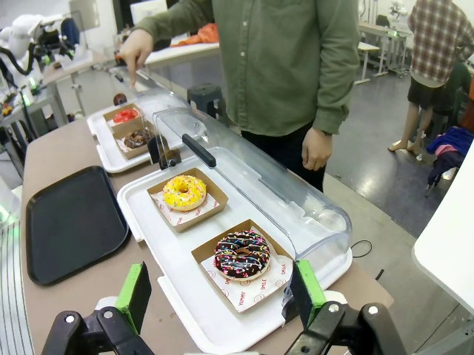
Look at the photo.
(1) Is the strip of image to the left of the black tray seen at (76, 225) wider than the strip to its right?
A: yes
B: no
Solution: B
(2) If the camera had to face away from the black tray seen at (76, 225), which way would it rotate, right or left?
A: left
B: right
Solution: B
